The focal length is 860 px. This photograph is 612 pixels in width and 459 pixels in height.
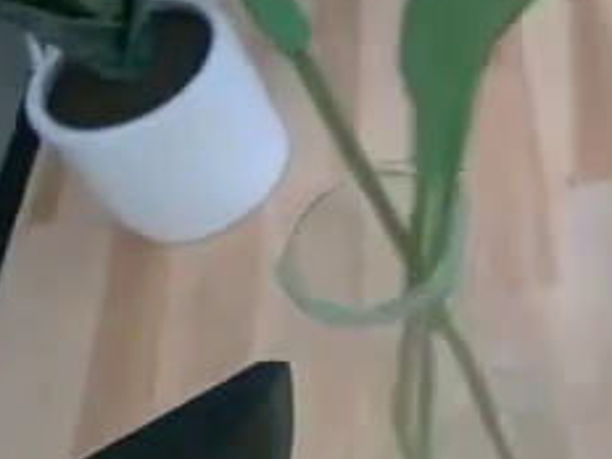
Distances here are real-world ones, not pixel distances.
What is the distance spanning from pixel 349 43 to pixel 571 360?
0.754ft

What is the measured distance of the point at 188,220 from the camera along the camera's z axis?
0.415 metres

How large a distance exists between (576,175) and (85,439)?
236 millimetres

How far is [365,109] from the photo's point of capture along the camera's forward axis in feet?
1.428

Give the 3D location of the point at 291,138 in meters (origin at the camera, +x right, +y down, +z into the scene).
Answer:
(-0.005, -0.045, 0.443)

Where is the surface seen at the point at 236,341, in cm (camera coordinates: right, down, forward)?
(-2.8, 4.8, 38.0)

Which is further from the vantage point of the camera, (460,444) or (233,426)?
(460,444)

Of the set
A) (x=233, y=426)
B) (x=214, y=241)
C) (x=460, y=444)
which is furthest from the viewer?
(x=214, y=241)

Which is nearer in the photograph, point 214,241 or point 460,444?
point 460,444

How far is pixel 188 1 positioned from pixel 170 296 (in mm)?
135

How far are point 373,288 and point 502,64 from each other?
139 millimetres

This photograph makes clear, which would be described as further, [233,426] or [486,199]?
[486,199]

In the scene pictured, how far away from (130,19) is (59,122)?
0.059 metres

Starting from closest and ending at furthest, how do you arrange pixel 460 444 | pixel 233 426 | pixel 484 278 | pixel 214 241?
pixel 233 426 < pixel 460 444 < pixel 484 278 < pixel 214 241

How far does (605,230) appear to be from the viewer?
34.2 centimetres

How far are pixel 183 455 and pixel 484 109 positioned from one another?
1.153ft

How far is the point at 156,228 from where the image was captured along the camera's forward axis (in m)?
0.422

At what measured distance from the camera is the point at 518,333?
0.330 meters

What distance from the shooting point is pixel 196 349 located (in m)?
0.386

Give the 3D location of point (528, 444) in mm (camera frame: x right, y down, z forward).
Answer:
(81, 78, 302)

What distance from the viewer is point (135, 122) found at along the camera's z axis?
0.371 m

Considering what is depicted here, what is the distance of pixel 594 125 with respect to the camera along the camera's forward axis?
1.234 ft

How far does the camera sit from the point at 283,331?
1.228 ft
